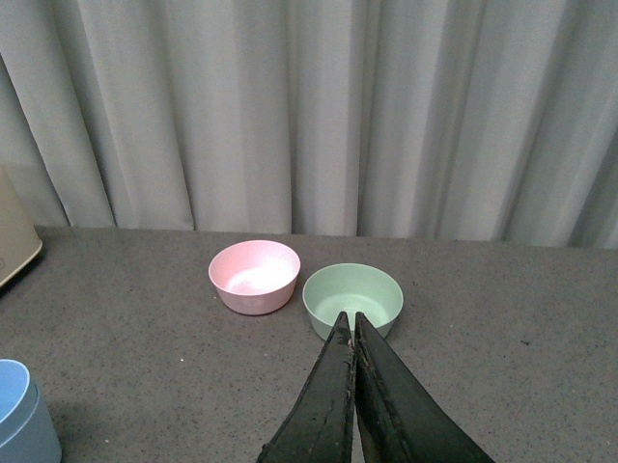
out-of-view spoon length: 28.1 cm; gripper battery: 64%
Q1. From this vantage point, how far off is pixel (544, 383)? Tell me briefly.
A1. About 40.5 cm.

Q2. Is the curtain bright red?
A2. No, it's light grey.

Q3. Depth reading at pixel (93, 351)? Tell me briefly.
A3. Looks like 44.4 cm.

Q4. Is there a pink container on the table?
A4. Yes, there is a pink container on the table.

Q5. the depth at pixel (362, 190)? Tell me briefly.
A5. Around 65.5 cm.

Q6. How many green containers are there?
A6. There is one green container.

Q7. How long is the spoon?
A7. The spoon is 28.1 cm long.

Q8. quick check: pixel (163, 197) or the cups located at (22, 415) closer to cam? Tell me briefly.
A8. The cups located at (22, 415), it seems.

